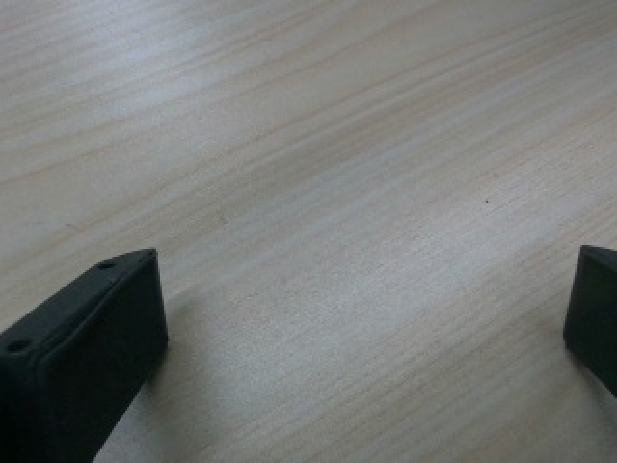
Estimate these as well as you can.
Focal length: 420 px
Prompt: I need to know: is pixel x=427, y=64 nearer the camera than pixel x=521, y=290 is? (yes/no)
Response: no

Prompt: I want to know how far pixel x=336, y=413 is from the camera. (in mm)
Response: 102 millimetres

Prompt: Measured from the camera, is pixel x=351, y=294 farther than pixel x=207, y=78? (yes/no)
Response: no

